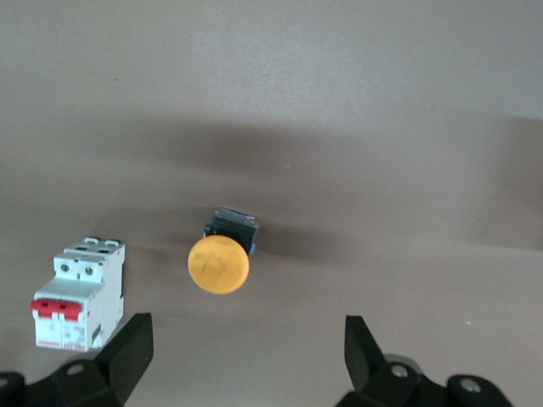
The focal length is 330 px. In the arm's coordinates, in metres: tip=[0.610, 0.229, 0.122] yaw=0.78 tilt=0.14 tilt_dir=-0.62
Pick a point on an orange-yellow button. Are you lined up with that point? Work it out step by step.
Orange-yellow button: at (219, 264)
Spot straight below the gripper: (255, 248)
Gap right in the image ≈ -0.021 m
Gap up in the image ≈ 0.011 m (measured in the arm's xy plane; from this camera angle, the point appears below the landing spot)
Image right, in the arm's axes = (cos(yaw), sin(yaw)) = (cos(0.78), sin(0.78)) = (0.711, 0.703)
Image up, in the arm's axes = (-sin(yaw), cos(yaw)) = (-0.703, 0.711)
Move = gap right · image right + gap up · image up = -0.021 · (0.711, 0.703) + 0.011 · (-0.703, 0.711) = (-0.023, -0.007) m
Goal = tip + move = (0.610, 0.229) + (-0.023, -0.007) = (0.587, 0.222) m
Length of the move = √((-0.023)² + (-0.007)²) = 0.024 m
Lined up (within 0.02 m)? 0.024 ≥ 0.02, so no
